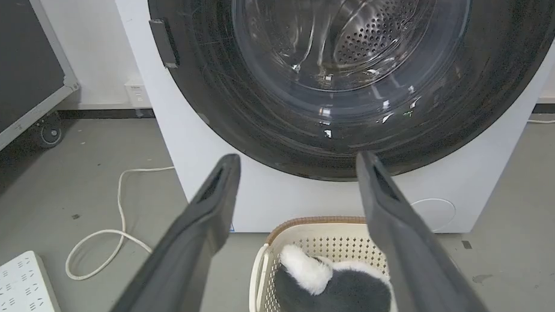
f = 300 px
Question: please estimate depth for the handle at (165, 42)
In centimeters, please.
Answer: 37.1 cm

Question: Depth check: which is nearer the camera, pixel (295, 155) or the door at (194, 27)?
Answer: the door at (194, 27)

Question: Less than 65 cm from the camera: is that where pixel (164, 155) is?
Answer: no

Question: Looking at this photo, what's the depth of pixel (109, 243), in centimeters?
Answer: 73.6 cm

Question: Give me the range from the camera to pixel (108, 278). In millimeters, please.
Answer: 663 mm

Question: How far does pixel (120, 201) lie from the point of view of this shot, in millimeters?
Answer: 843 mm

